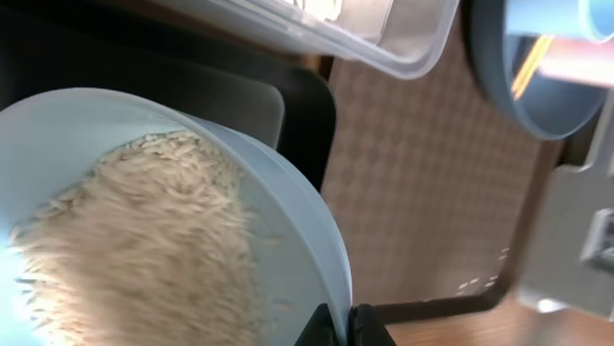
### Is pixel (356,213) farther from the camera than pixel (419,283), or is it the other way around?
That's pixel (419,283).

### Is pixel (74,15) out past 40 cm from the camera? Answer yes or no.
No.

### What is the true 3D distance from pixel (323,29) to pixel (356,213)? (in centimetres)
I'd say 16.6 cm.

### Determine whether pixel (585,159) is located at a distance greater than 20 cm from the camera. Answer yes or no.
Yes.

### Check if pixel (421,159) is closer to camera than pixel (323,29). Answer yes or no.
No.

